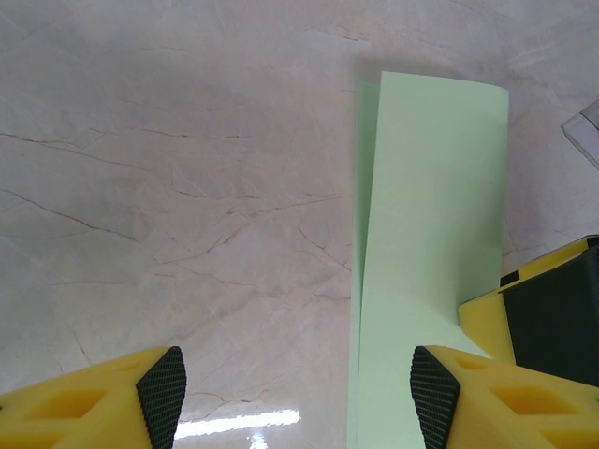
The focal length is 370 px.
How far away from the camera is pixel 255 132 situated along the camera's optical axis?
161 mm

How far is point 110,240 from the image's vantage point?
0.133 metres

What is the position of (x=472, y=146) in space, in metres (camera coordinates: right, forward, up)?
(0.104, 0.213, 0.046)

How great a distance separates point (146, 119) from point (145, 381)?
0.102 metres

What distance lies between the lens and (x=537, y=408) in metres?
0.068

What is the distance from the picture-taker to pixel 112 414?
0.198 ft

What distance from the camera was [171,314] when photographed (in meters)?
0.144

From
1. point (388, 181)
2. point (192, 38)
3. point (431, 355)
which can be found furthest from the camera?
point (388, 181)

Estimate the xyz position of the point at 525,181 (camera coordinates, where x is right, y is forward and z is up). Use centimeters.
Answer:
(16.6, 26.1, 3.2)

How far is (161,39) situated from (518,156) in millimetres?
240

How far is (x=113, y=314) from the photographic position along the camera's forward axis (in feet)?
0.438

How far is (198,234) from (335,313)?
78 mm

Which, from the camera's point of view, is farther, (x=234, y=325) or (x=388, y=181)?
(x=388, y=181)

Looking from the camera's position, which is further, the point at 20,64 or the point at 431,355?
the point at 20,64

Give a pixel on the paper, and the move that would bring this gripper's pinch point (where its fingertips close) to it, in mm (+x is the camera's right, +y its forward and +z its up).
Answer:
(430, 235), offset (75, 110, 30)

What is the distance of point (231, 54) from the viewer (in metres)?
0.156

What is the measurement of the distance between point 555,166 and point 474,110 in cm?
11.9

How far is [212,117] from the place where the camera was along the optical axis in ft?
0.498
